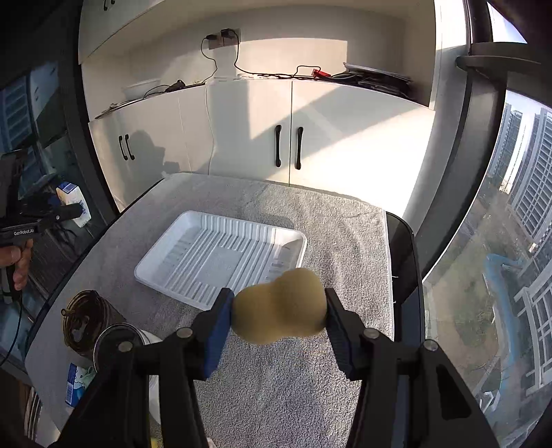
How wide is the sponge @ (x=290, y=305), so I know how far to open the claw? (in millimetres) 30 mm
